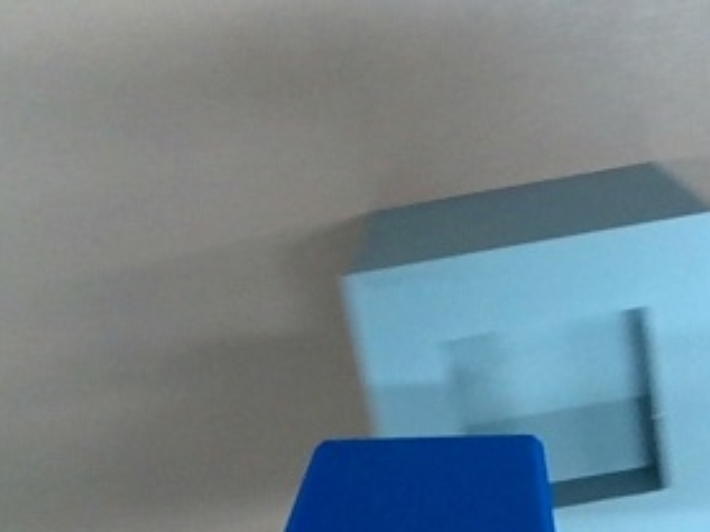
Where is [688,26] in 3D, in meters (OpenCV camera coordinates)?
(0.100, -0.072, 0.291)

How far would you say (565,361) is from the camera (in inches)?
9.51

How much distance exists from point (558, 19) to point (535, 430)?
0.126m

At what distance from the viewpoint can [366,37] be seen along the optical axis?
30.2 cm

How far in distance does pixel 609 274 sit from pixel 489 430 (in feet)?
0.169

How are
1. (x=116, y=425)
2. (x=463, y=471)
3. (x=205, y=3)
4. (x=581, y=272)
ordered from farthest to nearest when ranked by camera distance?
(x=116, y=425)
(x=205, y=3)
(x=581, y=272)
(x=463, y=471)

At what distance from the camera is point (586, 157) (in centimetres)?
30.3

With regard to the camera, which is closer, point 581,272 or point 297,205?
point 581,272

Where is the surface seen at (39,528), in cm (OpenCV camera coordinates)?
(-10.7, 9.1, 34.8)

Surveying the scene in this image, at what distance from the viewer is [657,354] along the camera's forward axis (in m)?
0.234

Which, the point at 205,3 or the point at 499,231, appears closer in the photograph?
the point at 499,231

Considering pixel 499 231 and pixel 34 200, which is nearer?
pixel 499 231

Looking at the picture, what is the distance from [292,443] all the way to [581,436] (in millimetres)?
117

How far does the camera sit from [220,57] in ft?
1.010

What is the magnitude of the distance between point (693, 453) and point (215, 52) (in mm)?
181

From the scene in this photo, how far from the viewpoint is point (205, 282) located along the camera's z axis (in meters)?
0.323

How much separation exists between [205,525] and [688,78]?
0.217 metres

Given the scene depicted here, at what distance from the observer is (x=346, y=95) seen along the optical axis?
1.005 ft

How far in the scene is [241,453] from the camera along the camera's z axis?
13.19 inches

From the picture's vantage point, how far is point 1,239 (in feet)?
1.072

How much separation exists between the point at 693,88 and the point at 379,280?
0.127 metres

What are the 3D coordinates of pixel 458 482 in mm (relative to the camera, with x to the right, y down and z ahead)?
(19, 40, 177)

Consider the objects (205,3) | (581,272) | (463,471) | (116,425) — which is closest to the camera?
(463,471)
